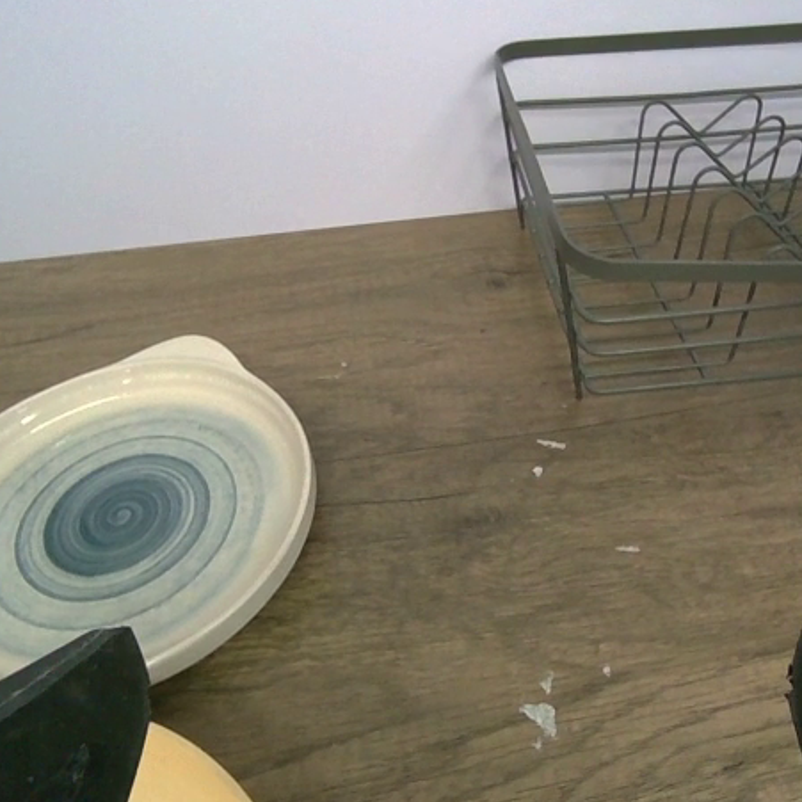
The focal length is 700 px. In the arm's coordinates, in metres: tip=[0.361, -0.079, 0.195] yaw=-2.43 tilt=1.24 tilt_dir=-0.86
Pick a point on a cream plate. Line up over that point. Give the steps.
Cream plate: pixel (139, 497)
Going straight down, the gripper lands: below the picture
Offset right in the picture ≈ -0.163 m
Offset up in the picture ≈ 0.171 m
Picture right, in the arm's axes = (cos(yaw), sin(yaw)) = (cos(-2.43), sin(-2.43)) = (-0.757, -0.653)
Picture up, in the arm's axes = (-sin(yaw), cos(yaw)) = (0.653, -0.757)
Move = offset right * picture right + offset up * picture up = -0.163 * (-0.757, -0.653) + 0.171 * (0.653, -0.757) = (0.235, -0.023) m
Target = tip + move = (0.361, -0.079) + (0.235, -0.023) = (0.596, -0.102) m
Distance to move = sqrt(0.235^2 + (-0.023)^2) = 0.236 m
Lined up to begin with (within 0.02 m)? 0.236 >= 0.02, so no
